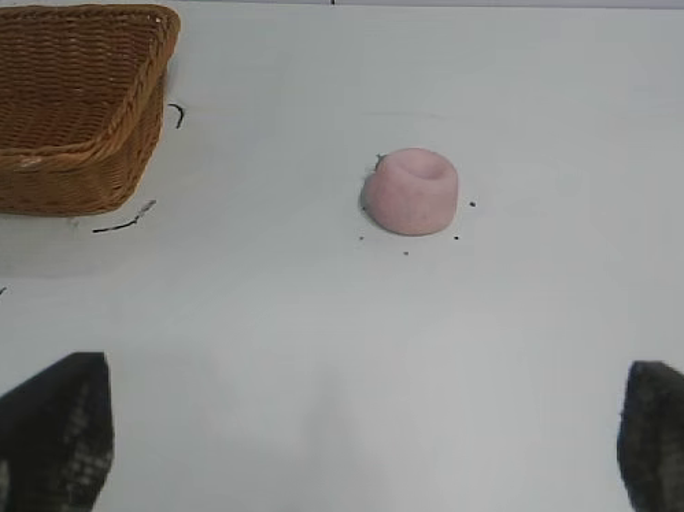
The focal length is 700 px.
The photo places the spot at pixel (302, 338) at a depth of 0.428 meters.
Of the spot at pixel (102, 36) and the spot at pixel (54, 318), the more remote from the camera is the spot at pixel (102, 36).
The depth at the spot at pixel (416, 415) is 0.388 meters.
The estimated distance from the spot at pixel (416, 415) to the spot at pixel (672, 448) is 0.290 meters.
Between the spot at pixel (144, 390) and the spot at pixel (270, 126), the one lying at greater depth is the spot at pixel (270, 126).
By my estimate, the spot at pixel (672, 448) is 0.105 meters from the camera.
The straight-line distance between the spot at pixel (302, 338) and the spot at pixel (54, 318) is 0.160 meters.
